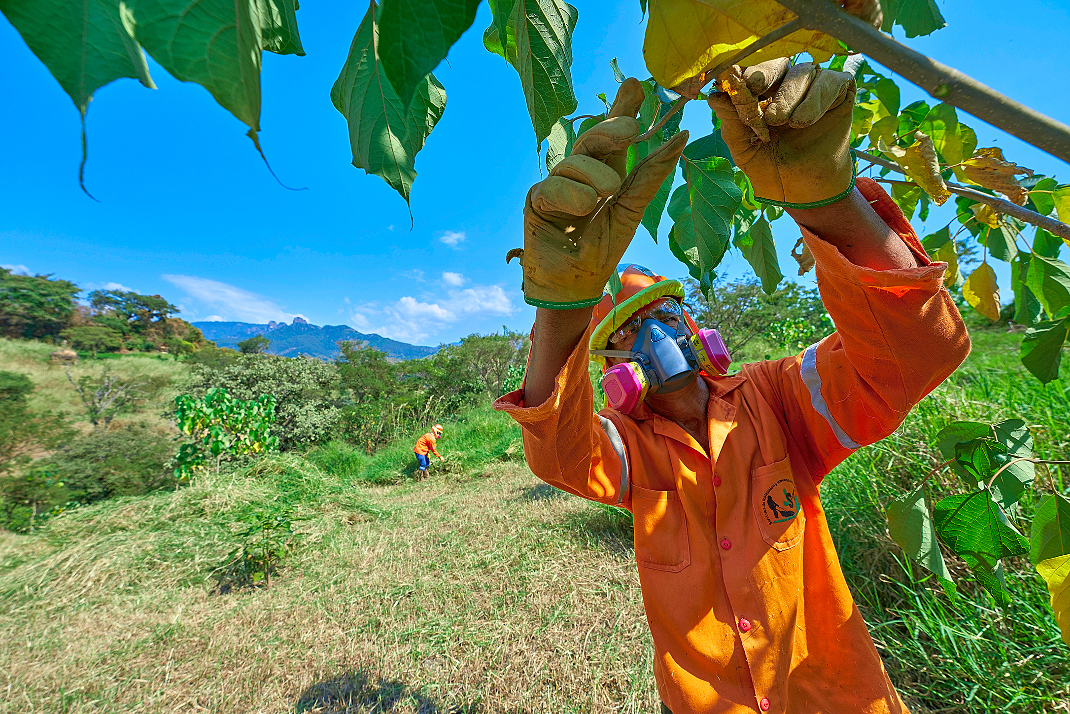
End to end, the half-face respirator mask spans about 18 cm.
From the lens, the half-face respirator mask is about 69 cm away.
From where the picture was taken, the clear safety glasses is about 76 cm away.
A string stretched from the half-face respirator mask at (660, 357) to the clear safety glasses at (654, 311) would measure 10 cm.
